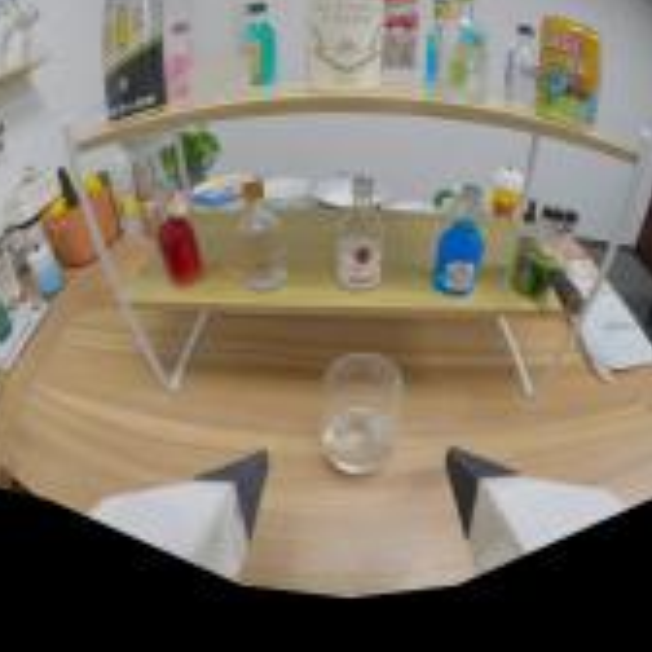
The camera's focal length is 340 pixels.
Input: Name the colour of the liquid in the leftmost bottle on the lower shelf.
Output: Red
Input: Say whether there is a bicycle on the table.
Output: No, there isn't.
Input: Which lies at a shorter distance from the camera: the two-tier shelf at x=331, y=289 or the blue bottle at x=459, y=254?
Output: The blue bottle
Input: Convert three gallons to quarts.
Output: 12 quarts
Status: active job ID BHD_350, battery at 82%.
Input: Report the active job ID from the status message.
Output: The active job ID is BHD_350.
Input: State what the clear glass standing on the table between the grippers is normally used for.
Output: It is normally used for holding drinks.
